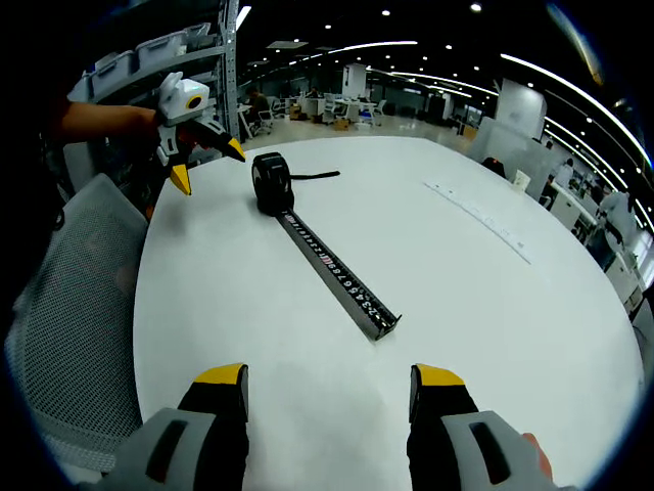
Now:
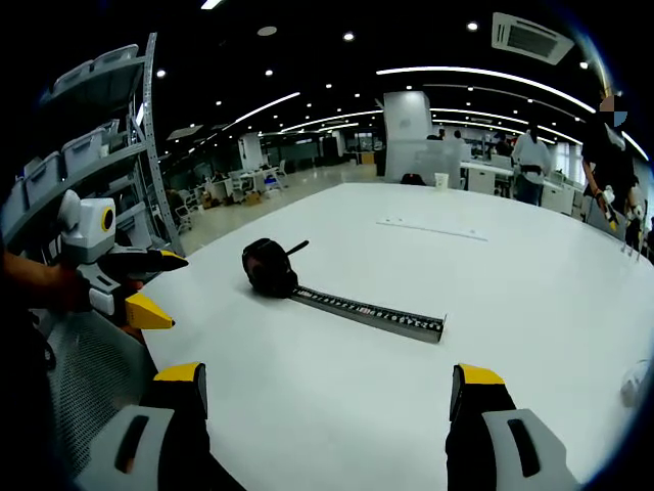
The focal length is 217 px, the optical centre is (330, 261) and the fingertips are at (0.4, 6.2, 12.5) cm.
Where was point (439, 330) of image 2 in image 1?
[384, 327]
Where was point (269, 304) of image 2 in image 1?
[256, 215]
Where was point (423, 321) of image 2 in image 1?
[374, 306]
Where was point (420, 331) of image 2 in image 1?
[365, 316]
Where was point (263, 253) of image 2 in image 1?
[264, 165]
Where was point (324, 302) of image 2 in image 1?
[300, 233]
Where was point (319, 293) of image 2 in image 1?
[302, 223]
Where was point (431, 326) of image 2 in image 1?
[377, 318]
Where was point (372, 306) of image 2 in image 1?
[337, 259]
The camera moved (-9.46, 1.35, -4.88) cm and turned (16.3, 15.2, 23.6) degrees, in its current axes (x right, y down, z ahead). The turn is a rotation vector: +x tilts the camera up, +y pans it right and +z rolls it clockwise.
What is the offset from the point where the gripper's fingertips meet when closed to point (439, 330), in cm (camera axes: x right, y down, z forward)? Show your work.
Match in image 1: (384, 327)
Lens distortion: too large to triangulate
Depth ≈ 21.2 cm
Right of the camera ≈ 12.3 cm
Down from the camera ≈ 7.7 cm
Offset = (right, down, depth) - fingertips = (12.3, 7.7, 21.2) - (0.4, 6.2, 12.5) = (11.9, 1.5, 8.7) cm
Between the fingers? no
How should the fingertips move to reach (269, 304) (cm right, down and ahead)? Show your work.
Match in image 1: (256, 215)
Lens distortion: small
With the camera's turn undone = (256, 215) rotated by (-16.3, -15.2, -23.6) degrees = (183, 325)
Parallax in x = 183 - 269 = -86 px
Pixels from centre = 183 - 330 = -147 px
Depth = (focal length × move right - pixels from centre × move ahead) / parallax = (217 × (-9.46) - (-147) × (-4.88)) / (-86) = (-2052.82 - 717.36) / (-86) = -2770.18 / (-86) = 32.2 cm
Right of the camera ≈ -9.4 cm
Down from the camera ≈ 6.6 cm
Offset = (right, down, depth) - fingertips = (-9.4, 6.6, 32.2) - (0.4, 6.2, 12.5) = (-9.8, 0.4, 19.7) cm
Between the fingers? no
